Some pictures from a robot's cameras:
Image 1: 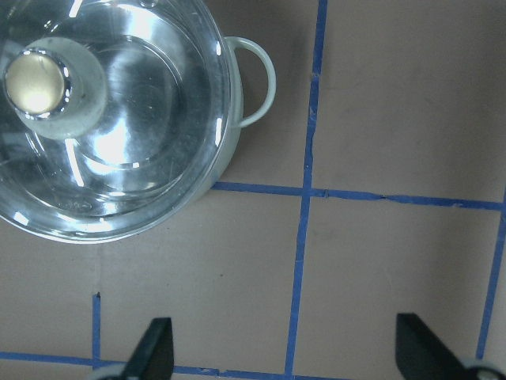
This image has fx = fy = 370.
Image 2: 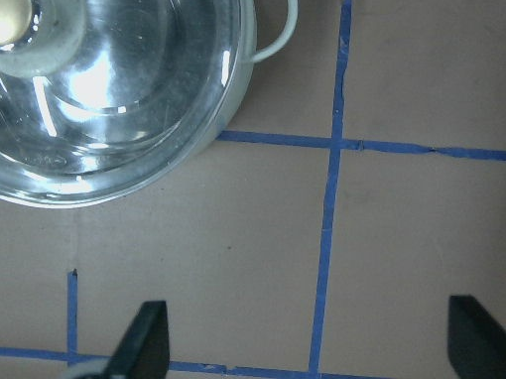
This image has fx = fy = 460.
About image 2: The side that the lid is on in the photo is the left.
